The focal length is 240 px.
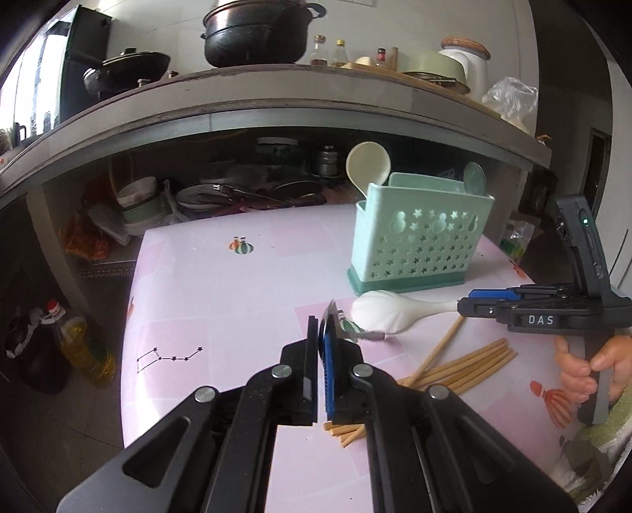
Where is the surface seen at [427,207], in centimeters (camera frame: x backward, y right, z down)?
(-24.2, 12.2, -6.4)

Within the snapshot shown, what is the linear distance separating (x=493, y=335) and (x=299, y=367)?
290 mm

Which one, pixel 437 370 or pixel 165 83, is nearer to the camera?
pixel 437 370

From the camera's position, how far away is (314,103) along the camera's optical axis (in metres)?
0.346

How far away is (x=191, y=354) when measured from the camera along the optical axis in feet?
0.691

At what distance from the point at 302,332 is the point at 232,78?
1.317ft

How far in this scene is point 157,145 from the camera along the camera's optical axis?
2.422ft

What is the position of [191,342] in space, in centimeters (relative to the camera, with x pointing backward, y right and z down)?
(-22.3, -13.2, 8.1)

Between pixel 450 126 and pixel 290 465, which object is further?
pixel 450 126

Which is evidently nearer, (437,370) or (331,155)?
(437,370)

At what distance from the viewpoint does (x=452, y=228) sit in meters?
0.265

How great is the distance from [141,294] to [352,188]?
1.736ft

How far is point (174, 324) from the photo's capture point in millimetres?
239

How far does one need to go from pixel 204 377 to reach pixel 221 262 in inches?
7.44

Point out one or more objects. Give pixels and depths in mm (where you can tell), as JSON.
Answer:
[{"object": "pink table", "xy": [217, 308], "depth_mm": 268}, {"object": "concrete shelf", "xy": [277, 115], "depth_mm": 385}, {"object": "oil bottle", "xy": [79, 339]}]

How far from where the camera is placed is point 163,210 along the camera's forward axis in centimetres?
60.1

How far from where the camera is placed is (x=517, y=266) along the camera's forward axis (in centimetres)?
36.9

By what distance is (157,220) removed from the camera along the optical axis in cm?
59.7
